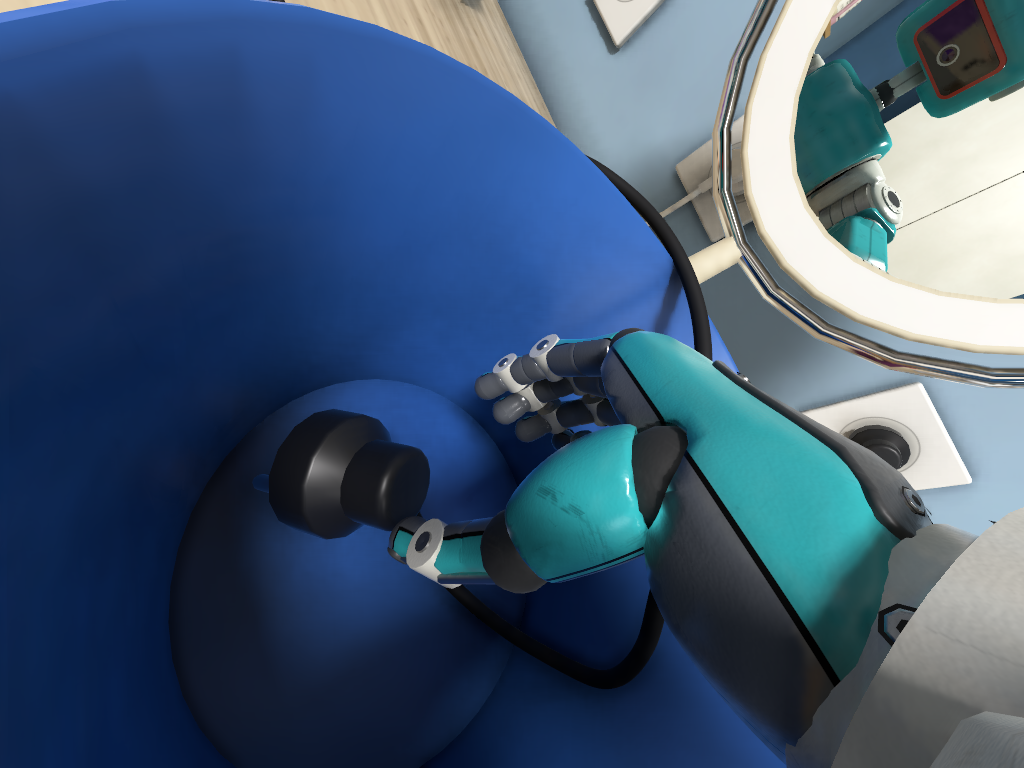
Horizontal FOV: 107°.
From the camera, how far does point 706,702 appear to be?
0.121 meters

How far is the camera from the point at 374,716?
0.119m

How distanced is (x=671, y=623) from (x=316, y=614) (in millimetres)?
114

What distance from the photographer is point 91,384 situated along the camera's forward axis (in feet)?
0.161

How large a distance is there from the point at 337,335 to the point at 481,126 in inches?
2.93

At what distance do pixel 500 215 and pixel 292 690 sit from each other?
0.151 m

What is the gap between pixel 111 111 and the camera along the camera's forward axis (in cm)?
3.7

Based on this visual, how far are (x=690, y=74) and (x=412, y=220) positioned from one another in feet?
1.306

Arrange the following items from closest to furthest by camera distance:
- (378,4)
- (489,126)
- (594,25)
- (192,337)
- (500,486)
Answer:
(192,337) → (489,126) → (500,486) → (378,4) → (594,25)

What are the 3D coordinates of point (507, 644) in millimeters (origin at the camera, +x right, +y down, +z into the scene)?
(-2, 109, 160)

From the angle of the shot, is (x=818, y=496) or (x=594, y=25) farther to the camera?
(x=594, y=25)

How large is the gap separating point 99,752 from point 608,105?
518 millimetres

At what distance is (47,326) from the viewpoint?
0.130 feet

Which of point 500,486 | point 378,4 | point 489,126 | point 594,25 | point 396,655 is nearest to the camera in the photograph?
point 489,126

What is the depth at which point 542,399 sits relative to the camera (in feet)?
0.427

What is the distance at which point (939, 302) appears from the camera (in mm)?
173

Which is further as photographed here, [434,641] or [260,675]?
[434,641]

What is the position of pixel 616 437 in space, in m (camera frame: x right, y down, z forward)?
(0.016, 0.008, 0.059)

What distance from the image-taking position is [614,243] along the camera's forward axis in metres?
0.136

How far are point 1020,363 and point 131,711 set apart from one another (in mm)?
476

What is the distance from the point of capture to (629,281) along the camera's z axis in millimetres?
145

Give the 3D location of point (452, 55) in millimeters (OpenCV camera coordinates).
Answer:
(-50, -278, 323)
